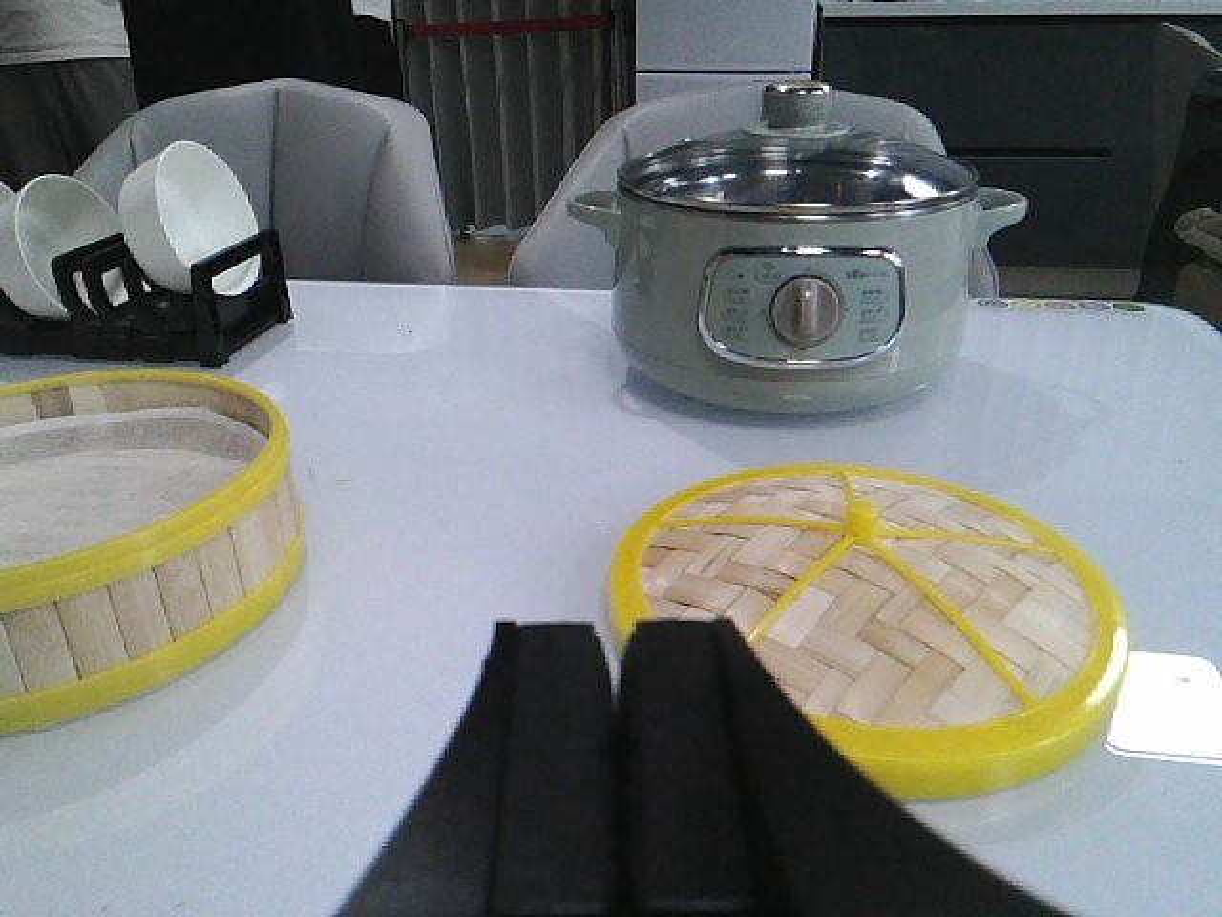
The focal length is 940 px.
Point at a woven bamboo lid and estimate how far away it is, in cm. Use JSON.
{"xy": [940, 631], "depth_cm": 36.6}
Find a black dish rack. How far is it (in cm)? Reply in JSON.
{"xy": [201, 325], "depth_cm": 70.4}
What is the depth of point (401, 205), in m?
0.971
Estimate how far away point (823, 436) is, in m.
0.598
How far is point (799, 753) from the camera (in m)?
0.086
